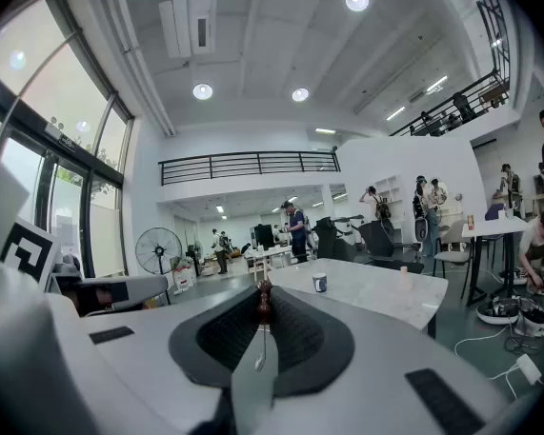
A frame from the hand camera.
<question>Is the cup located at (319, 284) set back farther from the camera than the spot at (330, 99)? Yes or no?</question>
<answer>No.</answer>
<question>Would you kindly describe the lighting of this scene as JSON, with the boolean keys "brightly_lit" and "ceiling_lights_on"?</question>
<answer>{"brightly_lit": true, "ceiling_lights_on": true}</answer>
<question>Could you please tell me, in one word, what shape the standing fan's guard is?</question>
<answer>Round</answer>
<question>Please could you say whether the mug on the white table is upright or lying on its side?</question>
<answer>The mug is standing upright on the table.</answer>
